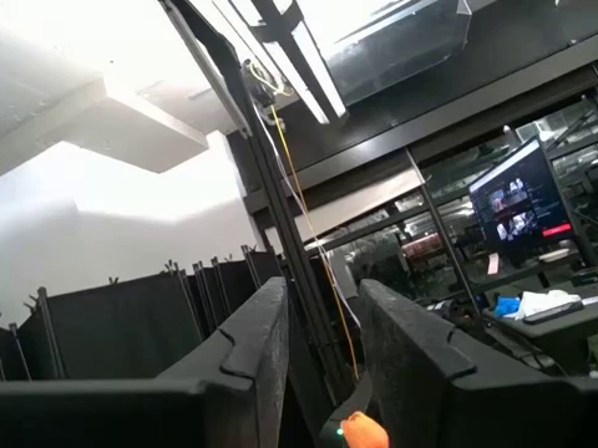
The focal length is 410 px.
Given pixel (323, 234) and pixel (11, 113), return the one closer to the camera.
pixel (11, 113)
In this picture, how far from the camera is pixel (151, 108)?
10.1 ft
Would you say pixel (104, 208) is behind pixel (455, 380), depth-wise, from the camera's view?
yes
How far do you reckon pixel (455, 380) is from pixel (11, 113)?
11.2 ft
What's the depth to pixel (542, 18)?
10.5 ft
